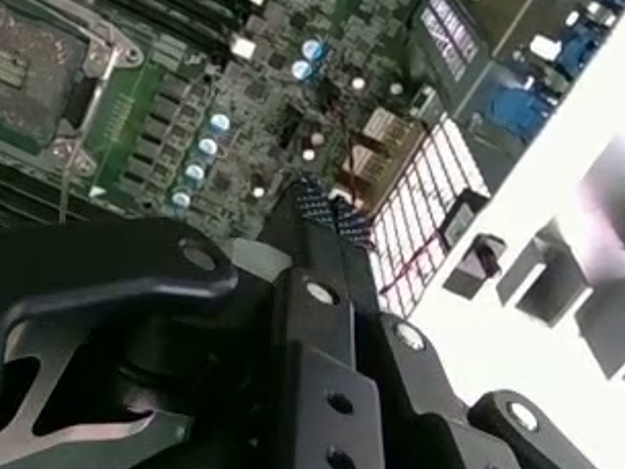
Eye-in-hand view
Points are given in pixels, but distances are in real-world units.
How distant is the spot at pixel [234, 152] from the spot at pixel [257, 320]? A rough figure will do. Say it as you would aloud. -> Twenty-five centimetres.
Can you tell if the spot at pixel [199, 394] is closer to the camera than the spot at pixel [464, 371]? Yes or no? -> Yes.
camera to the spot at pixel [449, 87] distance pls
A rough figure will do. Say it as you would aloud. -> Twenty-six centimetres.
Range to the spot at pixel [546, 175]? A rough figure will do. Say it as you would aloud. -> Twenty-one centimetres.
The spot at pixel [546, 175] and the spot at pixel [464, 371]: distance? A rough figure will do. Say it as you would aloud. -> Twenty-six centimetres.
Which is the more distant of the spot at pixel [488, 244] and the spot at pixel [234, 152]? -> The spot at pixel [234, 152].
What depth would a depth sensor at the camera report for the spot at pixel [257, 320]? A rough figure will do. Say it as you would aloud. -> Eleven centimetres.
